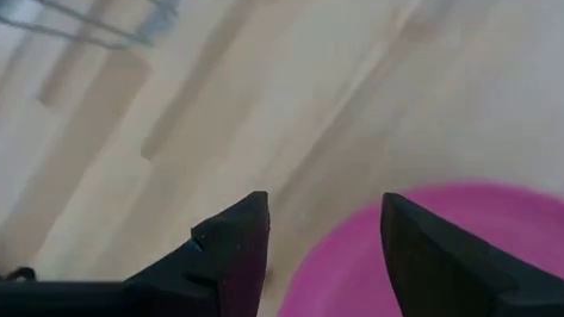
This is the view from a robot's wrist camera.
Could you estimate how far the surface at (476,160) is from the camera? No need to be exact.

9 inches

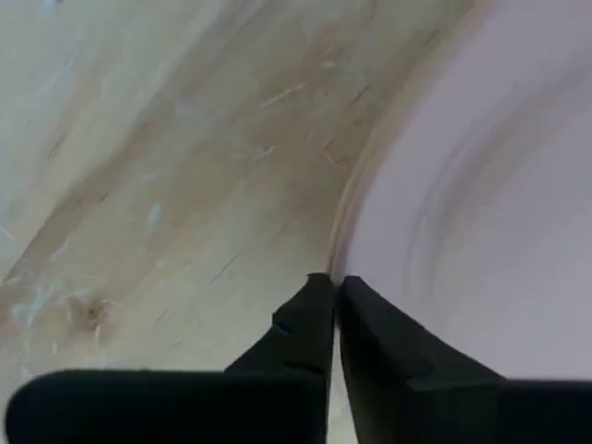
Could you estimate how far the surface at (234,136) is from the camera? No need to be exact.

5 inches

